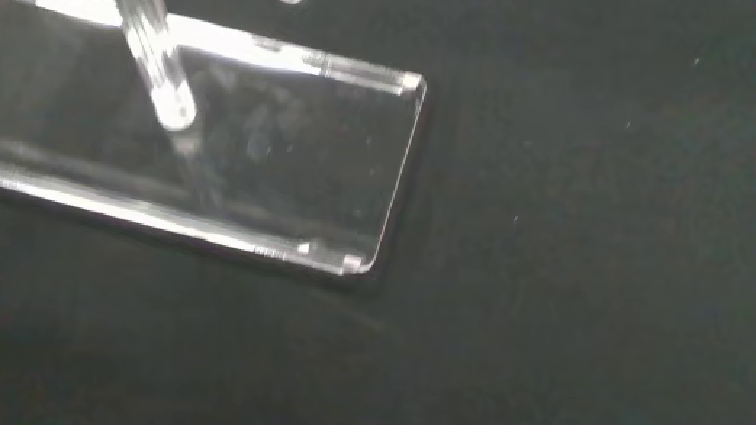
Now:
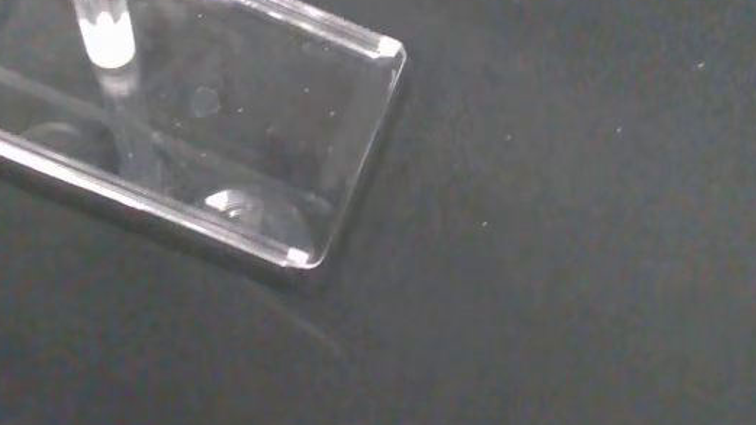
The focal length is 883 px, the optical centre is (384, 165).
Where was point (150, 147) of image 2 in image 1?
[217, 189]
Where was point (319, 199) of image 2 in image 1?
[365, 215]
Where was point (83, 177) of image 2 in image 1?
[163, 220]
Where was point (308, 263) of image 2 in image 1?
[361, 269]
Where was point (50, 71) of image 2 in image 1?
[130, 138]
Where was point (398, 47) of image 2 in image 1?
[419, 79]
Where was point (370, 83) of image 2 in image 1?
[398, 113]
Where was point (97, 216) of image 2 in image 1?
[180, 250]
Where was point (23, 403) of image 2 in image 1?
[133, 410]
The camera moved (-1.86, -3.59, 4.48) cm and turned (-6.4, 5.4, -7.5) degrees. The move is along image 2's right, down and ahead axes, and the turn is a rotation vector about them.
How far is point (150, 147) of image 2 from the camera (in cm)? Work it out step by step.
In image 1: (217, 189)
Lens distortion: small
With the camera's turn undone = (217, 189) rotated by (6.4, -5.4, 7.5) degrees = (133, 62)
Shift in y = 62 - 147 = -85 px
Pixels from centre = 62 - 165 = -103 px
Depth = (focal length × move down - pixels from centre × move ahead) / shift = (883 × (-3.59) - (-103) × 4.48) / (-85) = (-3169.97 - (-461.44)) / (-85) = -2708.53 / (-85) = 31.9 cm
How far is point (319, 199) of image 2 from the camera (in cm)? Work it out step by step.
In image 1: (365, 215)
Lens distortion: small
With the camera's turn undone = (365, 215) rotated by (6.4, -5.4, 7.5) degrees = (282, 108)
Shift in y = 108 - 199 = -91 px
Pixels from centre = 108 - 165 = -57 px
Depth = (focal length × move down - pixels from centre × move ahead) / shift = (883 × (-3.59) - (-57) × 4.48) / (-91) = (-3169.97 - (-255.36)) / (-91) = -2914.61 / (-91) = 32.0 cm
